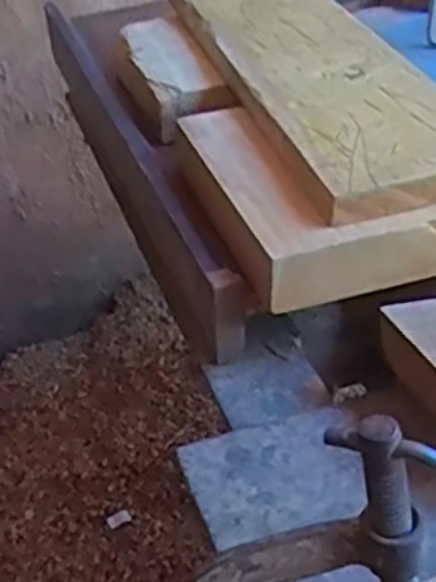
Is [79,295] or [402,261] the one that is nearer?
[402,261]

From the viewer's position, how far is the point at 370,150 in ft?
1.522

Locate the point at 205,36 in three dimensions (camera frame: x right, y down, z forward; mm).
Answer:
(-10, -191, 636)

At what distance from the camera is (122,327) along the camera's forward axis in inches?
49.56

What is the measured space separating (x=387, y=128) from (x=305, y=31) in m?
0.168

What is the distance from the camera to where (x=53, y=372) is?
4.105 ft

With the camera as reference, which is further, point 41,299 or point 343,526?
point 41,299

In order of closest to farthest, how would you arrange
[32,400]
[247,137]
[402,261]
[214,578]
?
1. [214,578]
2. [402,261]
3. [247,137]
4. [32,400]

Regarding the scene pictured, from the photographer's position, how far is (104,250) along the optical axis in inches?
49.12

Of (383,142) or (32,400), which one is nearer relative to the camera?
(383,142)

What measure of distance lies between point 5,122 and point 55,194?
0.129 meters

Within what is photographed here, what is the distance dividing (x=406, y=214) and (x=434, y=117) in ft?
0.270

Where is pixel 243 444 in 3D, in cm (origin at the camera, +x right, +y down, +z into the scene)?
(1.4, 8.0, 41.2)

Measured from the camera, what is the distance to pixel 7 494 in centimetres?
111.3

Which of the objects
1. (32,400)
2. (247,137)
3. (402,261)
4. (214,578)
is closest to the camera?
(214,578)

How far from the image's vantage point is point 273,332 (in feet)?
1.612

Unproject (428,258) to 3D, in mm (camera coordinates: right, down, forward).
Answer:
(117, -17, 452)

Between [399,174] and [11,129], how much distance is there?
2.456ft

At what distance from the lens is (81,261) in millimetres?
1240

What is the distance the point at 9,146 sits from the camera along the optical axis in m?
1.087

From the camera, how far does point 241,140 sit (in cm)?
51.7

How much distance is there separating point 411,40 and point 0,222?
621mm

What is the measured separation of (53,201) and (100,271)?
14.9cm
